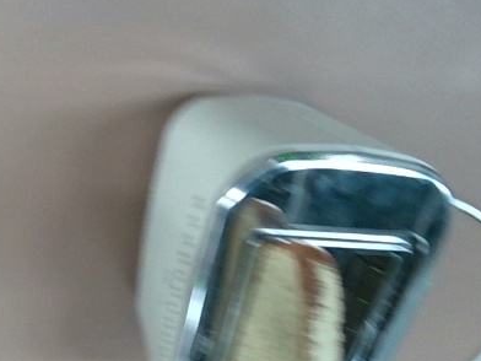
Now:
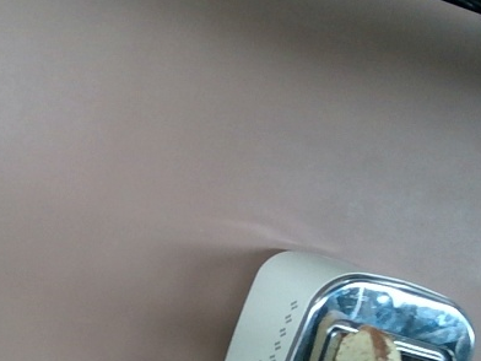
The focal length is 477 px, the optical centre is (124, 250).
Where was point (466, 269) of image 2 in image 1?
[449, 74]
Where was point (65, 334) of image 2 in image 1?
out of view
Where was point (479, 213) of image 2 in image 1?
out of view
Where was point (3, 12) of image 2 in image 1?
out of view
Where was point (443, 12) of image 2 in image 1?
out of view
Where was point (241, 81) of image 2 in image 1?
out of view
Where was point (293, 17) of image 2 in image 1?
out of view
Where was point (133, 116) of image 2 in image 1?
out of view
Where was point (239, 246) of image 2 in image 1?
[139, 97]
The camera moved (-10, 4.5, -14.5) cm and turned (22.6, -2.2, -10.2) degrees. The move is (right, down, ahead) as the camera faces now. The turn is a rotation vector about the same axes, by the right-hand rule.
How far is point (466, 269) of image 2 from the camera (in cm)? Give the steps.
Same point in image 1: (449, 74)
Lens distortion: too large to triangulate
Depth by eye ≈ 57.7 cm
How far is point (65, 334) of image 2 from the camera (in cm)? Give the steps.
Same point in image 1: out of view, so can't triangulate
Depth by eye ≈ 57.2 cm
